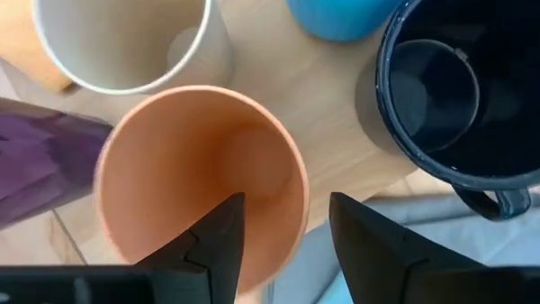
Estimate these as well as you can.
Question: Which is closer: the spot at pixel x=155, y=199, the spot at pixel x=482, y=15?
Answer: spot at pixel x=155, y=199

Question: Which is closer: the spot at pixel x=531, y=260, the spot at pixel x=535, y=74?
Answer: spot at pixel x=535, y=74

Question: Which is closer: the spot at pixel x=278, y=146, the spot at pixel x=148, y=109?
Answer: spot at pixel x=148, y=109

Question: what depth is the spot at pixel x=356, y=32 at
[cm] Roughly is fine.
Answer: 18

